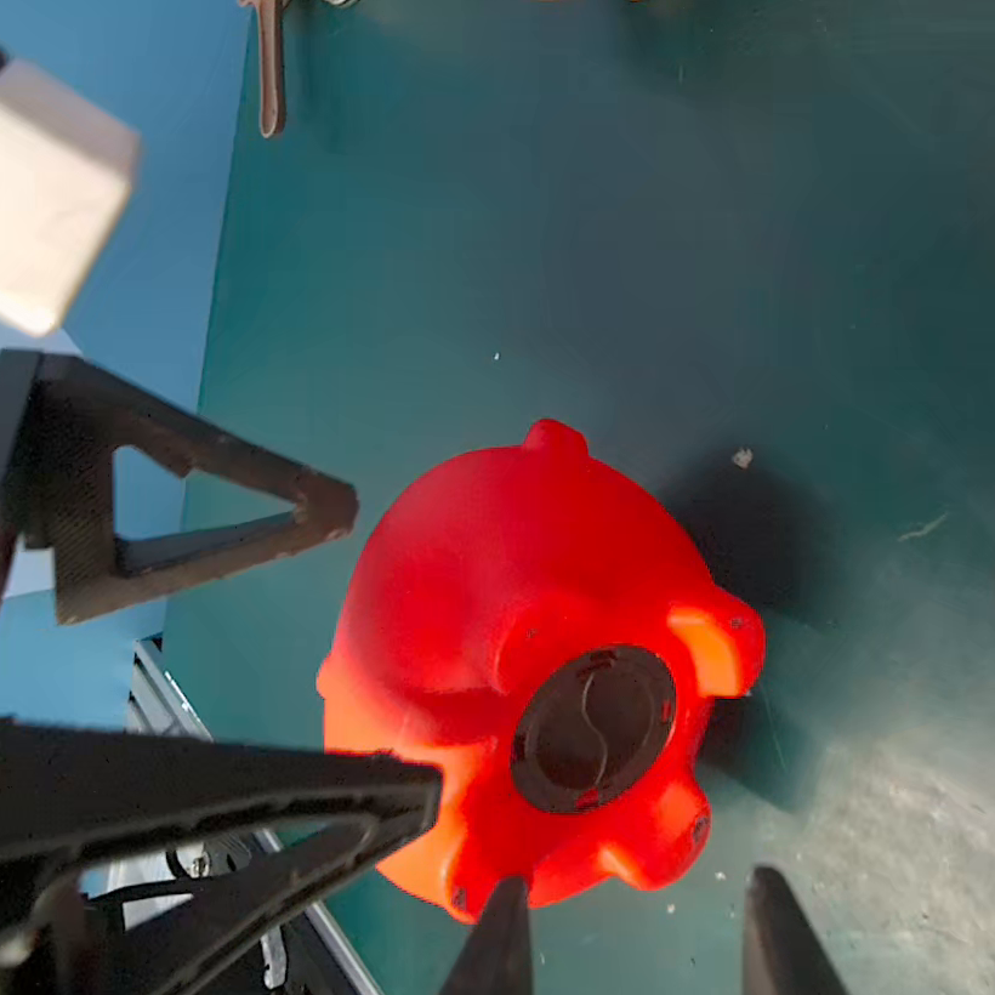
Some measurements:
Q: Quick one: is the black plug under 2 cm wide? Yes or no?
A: no
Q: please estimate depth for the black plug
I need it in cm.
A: Looks like 19.0 cm.
